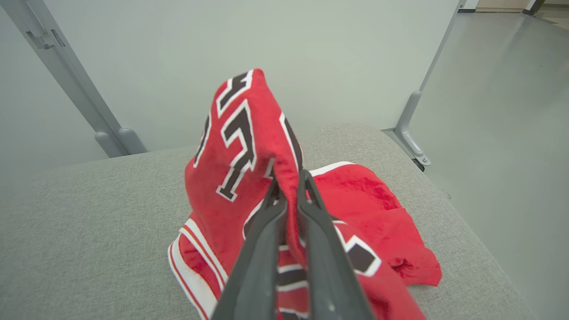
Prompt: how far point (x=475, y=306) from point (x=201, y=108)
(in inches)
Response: Approx. 26.3 inches

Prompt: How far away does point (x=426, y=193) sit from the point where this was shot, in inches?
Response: Approx. 12.3 inches

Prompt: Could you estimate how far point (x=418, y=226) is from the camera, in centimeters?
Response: Approx. 27.6 centimeters

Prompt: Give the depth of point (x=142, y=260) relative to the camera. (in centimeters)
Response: Approx. 23.3 centimeters

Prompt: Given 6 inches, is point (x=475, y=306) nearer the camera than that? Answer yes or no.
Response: No

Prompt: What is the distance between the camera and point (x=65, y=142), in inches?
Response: Approx. 24.1 inches

